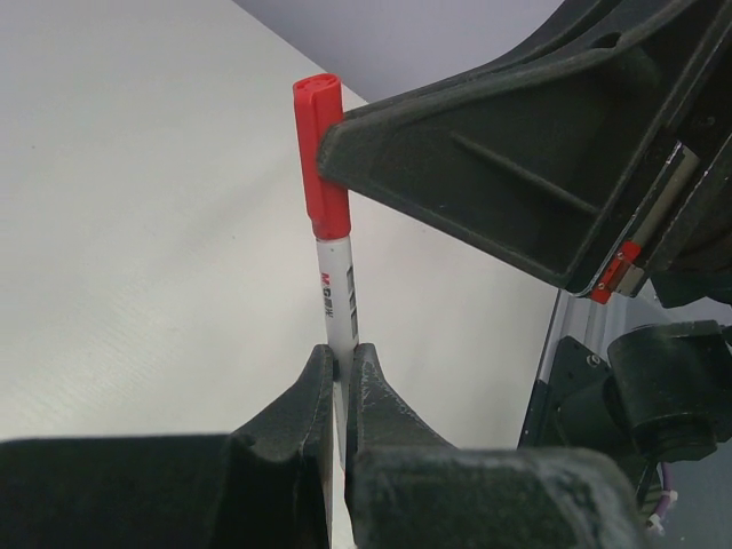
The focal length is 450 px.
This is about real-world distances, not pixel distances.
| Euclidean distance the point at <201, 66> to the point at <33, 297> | 301 millimeters |
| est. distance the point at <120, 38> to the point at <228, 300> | 309 millimeters |
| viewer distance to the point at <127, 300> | 304 millimeters |
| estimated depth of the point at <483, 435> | 366 millimeters |
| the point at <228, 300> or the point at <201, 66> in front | the point at <228, 300> |
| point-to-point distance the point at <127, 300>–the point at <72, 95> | 205 millimeters |
